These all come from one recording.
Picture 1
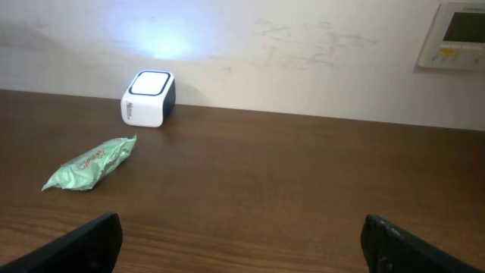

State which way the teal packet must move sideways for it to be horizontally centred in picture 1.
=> right
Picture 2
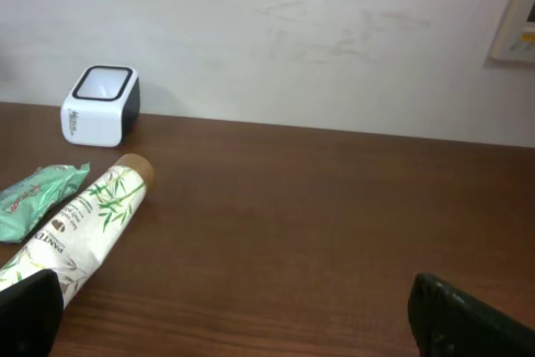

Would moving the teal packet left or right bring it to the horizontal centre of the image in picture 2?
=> right
